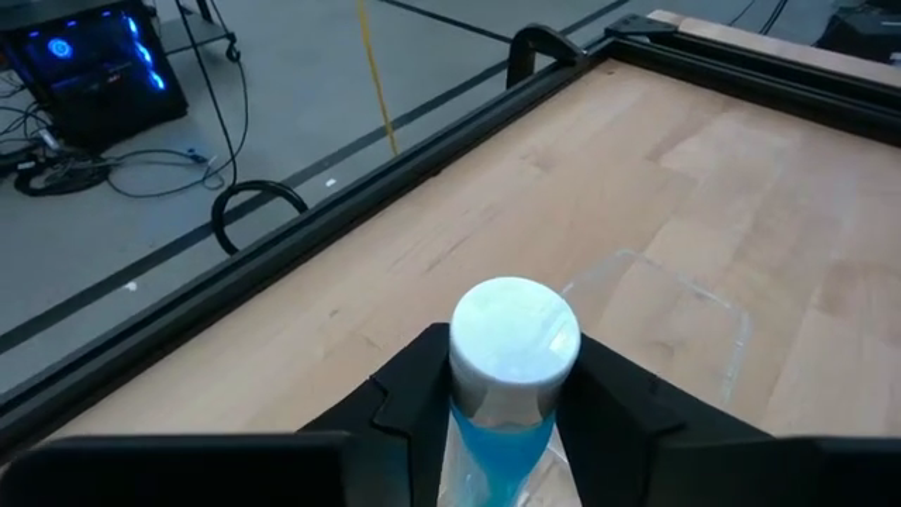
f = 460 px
* **the white cap at (514, 324) breadth (centimetres):** 2
* **dist the white cap at (514, 324) to the black frame rail at (846, 103) (centimetres):** 47
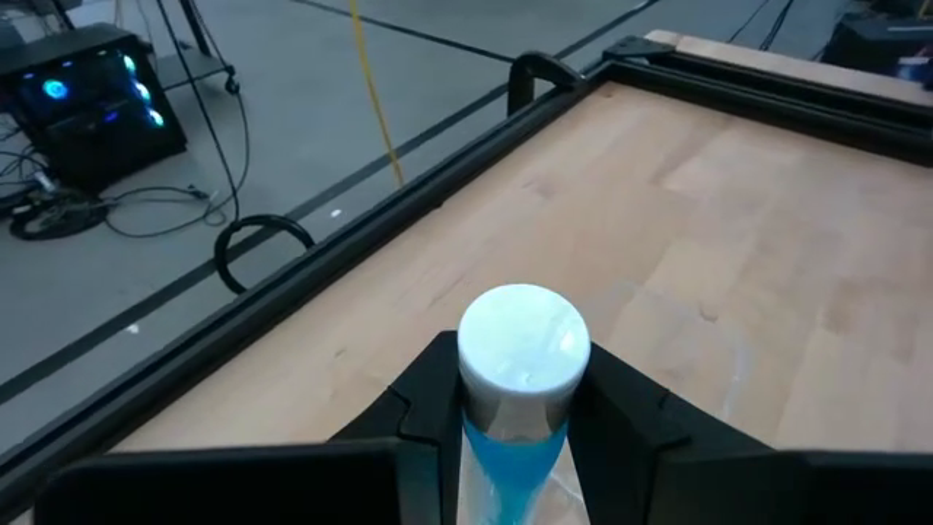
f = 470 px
* **dist the white cap at (522, 336) to the black frame rail at (882, 126) (centimetres):** 48
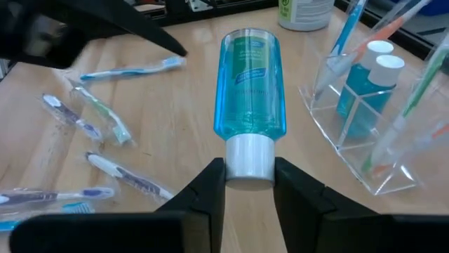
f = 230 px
* **dist the toothbrush at (173, 62) to the small blue bottle at (250, 125) (centimetres):** 33
